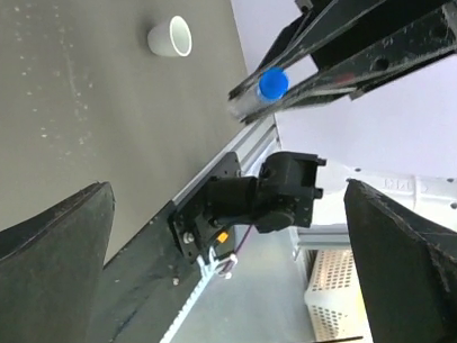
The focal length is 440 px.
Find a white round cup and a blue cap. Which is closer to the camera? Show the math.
White round cup: pixel (169, 39), depth ≈ 48.3 cm
Blue cap: pixel (275, 81), depth ≈ 20.1 cm
Comparison: 20.1 < 48.3
Closer: blue cap
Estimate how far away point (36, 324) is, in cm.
9.1
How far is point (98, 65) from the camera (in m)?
0.426
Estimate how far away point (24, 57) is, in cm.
34.8
